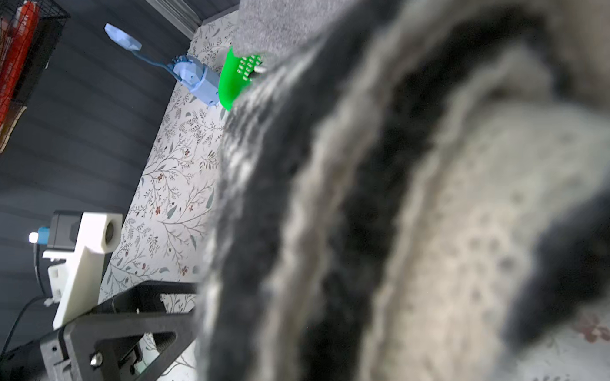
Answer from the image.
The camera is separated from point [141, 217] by 614 mm.
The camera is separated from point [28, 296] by 540 mm.
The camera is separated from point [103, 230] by 222 mm.
